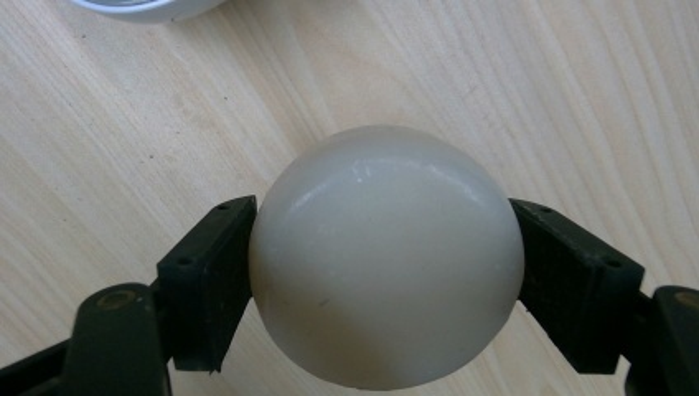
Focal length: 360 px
### need width of the smooth white egg-shaped ball at pixel (386, 251)
Report lengths in inches.
2.5 inches wide.

